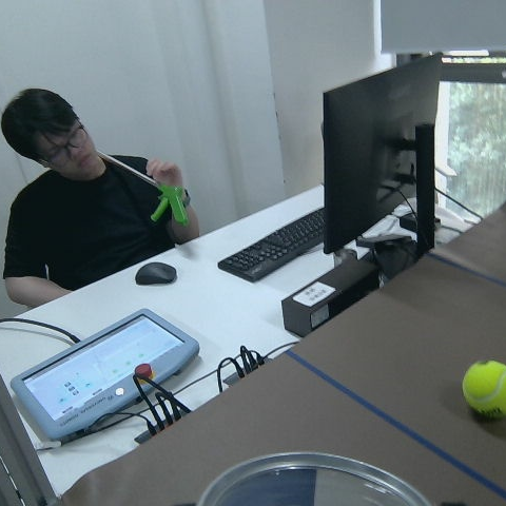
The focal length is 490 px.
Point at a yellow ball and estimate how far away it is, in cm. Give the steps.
Pixel: (490, 387)
Opposite edges: (491, 361), (491, 416)
Apparent size = 416 − 361 = 55 px
True size ≈ 6.7 cm
Depth = focal length × true size ÷ apparent size = 490 × 6.7 ÷ 55 = 59.7 cm
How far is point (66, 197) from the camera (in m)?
1.388
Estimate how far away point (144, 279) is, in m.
1.197
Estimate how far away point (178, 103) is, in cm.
261.1
